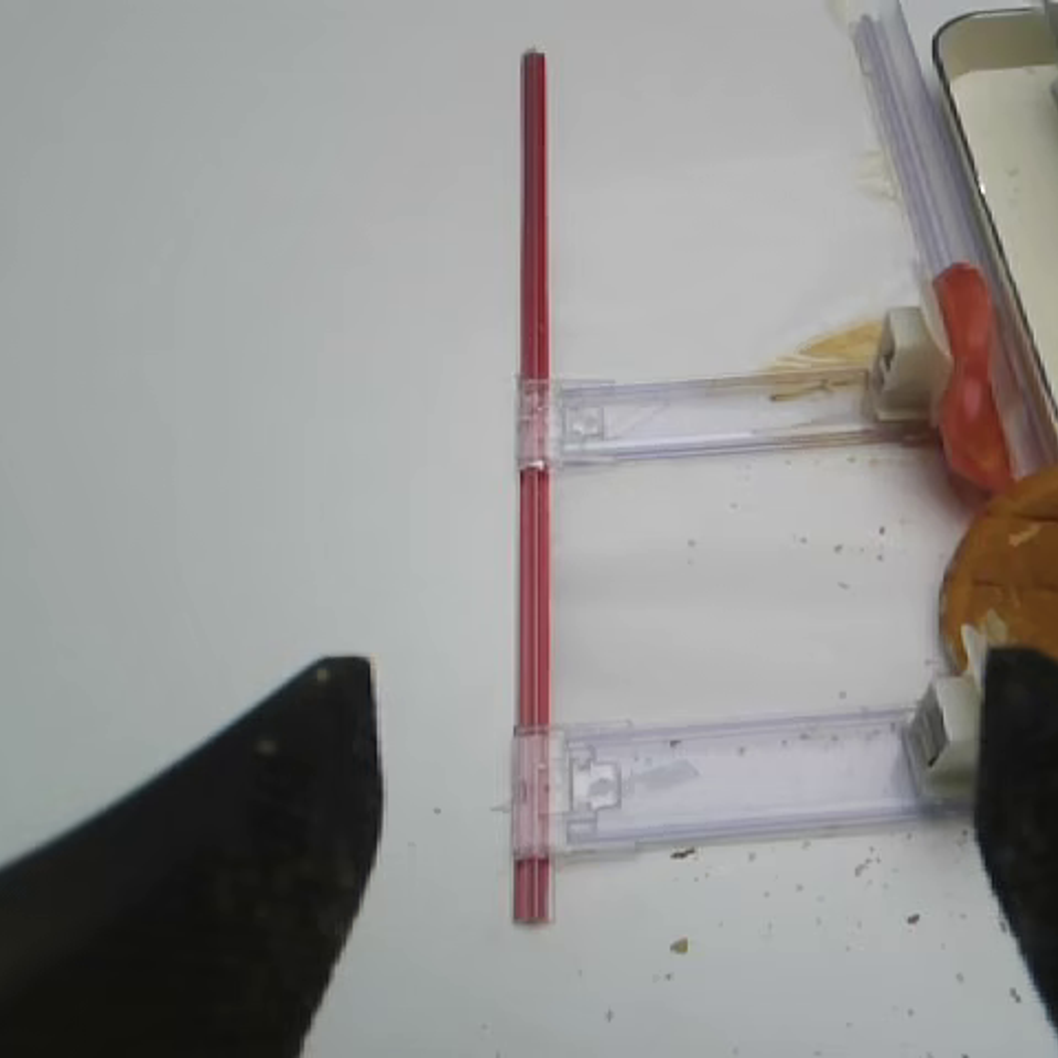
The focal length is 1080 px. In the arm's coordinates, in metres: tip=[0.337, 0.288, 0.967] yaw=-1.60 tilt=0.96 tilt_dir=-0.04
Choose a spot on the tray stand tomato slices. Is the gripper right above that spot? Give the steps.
Tray stand tomato slices: pixel (968, 397)
Where the gripper would land: (661, 1008)
Gap right in the image ≈ 0.101 m
Gap up in the image ≈ 0.175 m
Image right, in the arm's axes = (cos(yaw), sin(yaw)) = (cos(-1.60), sin(-1.60)) = (-0.029, -1.000)
Image up, in the arm's axes = (-sin(yaw), cos(yaw)) = (1.000, -0.029)
Move = gap right · image right + gap up · image up = 0.101 · (-0.029, -1.000) + 0.175 · (1.000, -0.029) = (0.172, -0.106) m
New position = tip + move = (0.337, 0.288) + (0.172, -0.106) = (0.509, 0.182) m
Length of the move = √(0.172² + (-0.106)²) = 0.202 m
Lined up (within 0.02 m)? 0.202 ≥ 0.02, so no
